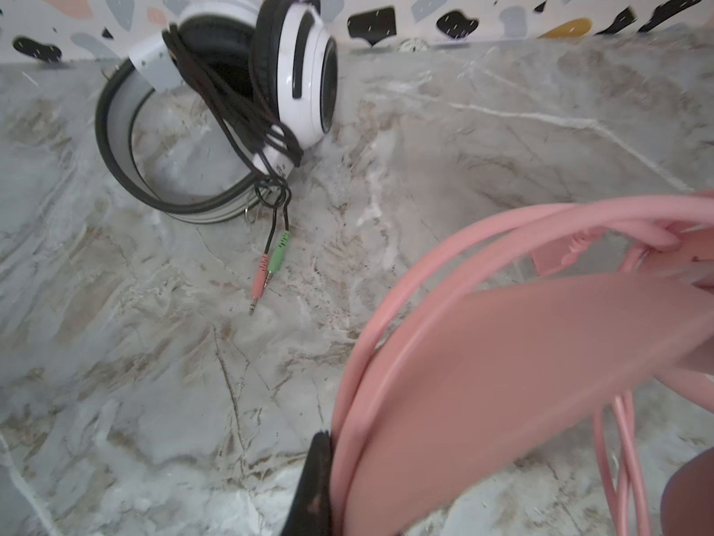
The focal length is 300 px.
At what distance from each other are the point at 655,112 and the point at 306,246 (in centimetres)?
37.4

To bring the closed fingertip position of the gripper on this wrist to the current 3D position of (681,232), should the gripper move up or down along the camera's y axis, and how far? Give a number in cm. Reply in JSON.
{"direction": "up", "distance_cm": 6.5}

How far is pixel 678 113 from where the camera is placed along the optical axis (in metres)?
0.33

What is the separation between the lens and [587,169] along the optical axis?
0.978 ft

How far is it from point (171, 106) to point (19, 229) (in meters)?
0.18

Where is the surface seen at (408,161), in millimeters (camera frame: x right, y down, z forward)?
(50, -95, 299)

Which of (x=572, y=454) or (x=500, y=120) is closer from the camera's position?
(x=572, y=454)

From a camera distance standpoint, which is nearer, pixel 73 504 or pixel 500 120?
pixel 73 504

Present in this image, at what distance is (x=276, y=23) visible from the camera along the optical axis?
21.7 centimetres

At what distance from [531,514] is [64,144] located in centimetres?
50.7

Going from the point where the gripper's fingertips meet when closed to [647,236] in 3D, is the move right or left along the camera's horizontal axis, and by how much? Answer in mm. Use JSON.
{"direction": "right", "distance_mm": 88}

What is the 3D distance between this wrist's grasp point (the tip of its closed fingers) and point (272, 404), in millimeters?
145

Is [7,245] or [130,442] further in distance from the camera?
[7,245]

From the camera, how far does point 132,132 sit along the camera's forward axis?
30.8cm

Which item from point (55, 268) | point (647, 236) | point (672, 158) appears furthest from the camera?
point (672, 158)

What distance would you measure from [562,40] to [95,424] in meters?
0.58

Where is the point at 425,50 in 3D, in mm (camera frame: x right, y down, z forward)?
(78, -230, 357)

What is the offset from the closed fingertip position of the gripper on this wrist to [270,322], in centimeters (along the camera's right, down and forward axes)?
(-6.6, -1.3, 14.9)

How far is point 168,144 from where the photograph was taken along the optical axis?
0.30 meters

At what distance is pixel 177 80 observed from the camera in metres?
0.28

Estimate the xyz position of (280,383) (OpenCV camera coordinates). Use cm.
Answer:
(-5.9, 8.3, 22.4)

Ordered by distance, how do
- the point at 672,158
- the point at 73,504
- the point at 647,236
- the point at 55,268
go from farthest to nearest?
the point at 672,158 → the point at 55,268 → the point at 73,504 → the point at 647,236

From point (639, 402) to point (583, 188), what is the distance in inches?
6.83

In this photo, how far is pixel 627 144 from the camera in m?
0.31

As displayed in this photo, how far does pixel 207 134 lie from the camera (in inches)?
12.18

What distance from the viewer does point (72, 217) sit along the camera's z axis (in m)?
0.27

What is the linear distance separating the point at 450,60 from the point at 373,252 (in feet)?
0.78
